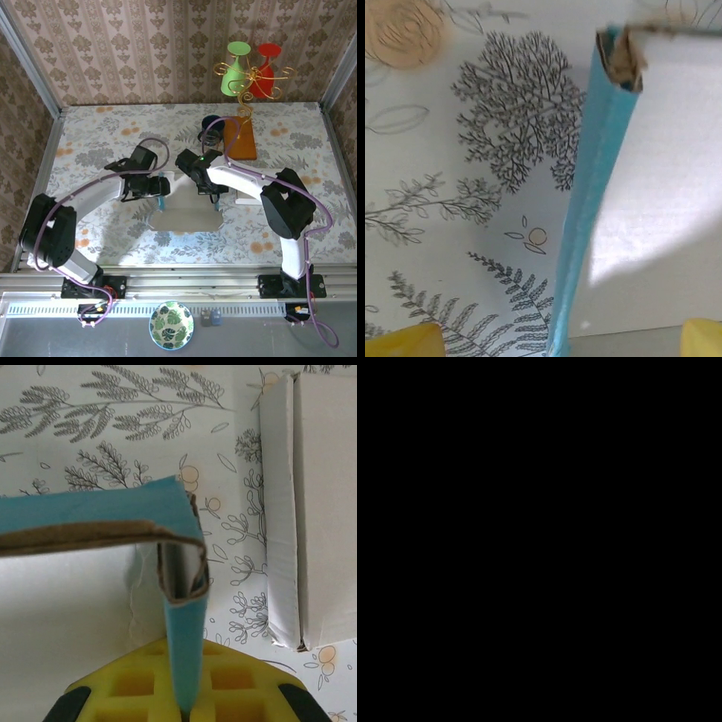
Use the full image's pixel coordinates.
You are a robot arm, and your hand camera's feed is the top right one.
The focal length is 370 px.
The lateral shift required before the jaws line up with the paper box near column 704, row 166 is 65 mm to the right.
